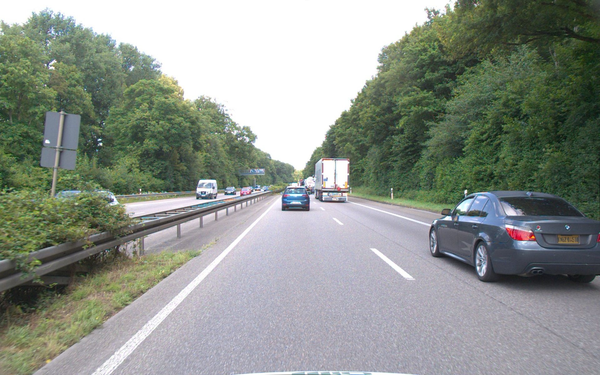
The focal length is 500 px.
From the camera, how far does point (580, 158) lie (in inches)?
811

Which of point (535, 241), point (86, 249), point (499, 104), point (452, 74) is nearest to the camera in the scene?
point (535, 241)

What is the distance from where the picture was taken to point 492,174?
2960 centimetres

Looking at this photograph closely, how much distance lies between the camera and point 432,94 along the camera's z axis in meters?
45.5

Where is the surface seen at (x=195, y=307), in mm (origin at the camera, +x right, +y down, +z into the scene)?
(-1370, 1464, 6318)

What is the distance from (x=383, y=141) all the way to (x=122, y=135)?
3880cm

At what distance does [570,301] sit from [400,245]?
6321mm

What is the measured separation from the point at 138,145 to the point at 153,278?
213 feet

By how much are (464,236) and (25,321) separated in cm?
717

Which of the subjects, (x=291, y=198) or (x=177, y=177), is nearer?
(x=291, y=198)

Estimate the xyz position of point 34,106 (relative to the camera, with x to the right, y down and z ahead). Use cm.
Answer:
(-3606, -994, 6730)

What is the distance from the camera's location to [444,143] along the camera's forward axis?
38.9 meters

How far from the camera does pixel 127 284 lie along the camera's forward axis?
295 inches

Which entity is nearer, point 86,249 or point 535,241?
point 535,241

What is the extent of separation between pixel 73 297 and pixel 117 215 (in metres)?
2.72

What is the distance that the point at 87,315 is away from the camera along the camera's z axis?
17.8 feet

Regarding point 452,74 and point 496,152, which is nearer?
point 496,152

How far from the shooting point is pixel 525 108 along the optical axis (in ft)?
84.7

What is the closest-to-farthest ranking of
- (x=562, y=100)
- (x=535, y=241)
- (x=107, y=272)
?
(x=535, y=241), (x=107, y=272), (x=562, y=100)

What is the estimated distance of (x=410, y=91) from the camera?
45.0 m

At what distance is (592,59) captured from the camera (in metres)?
23.6

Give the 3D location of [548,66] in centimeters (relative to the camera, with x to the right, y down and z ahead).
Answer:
(1288, -597, 2670)

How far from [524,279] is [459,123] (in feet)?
99.7
